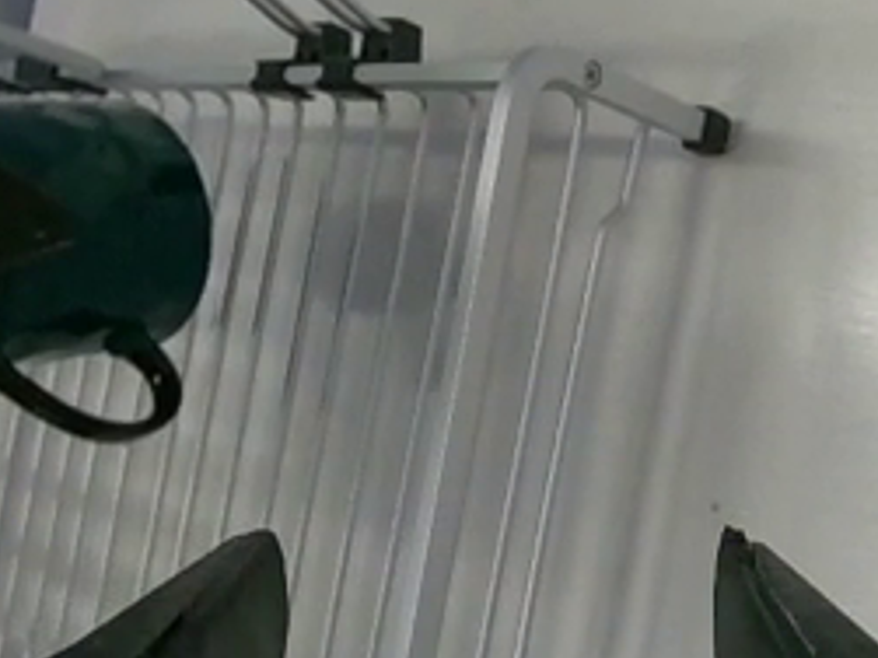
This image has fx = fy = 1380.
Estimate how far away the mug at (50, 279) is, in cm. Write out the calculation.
Physical span ≈ 10.0 cm
Opposite edges: (17, 401), (100, 104)
Span in pixels = √((100 − 17)² + (401 − 104)²) = 308 px
Depth = focal length × physical span / span in pixels = 1380 × 10.0 / 308 = 44.8 cm
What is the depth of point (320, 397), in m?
0.561
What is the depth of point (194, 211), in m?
0.463
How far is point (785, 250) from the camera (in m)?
0.429
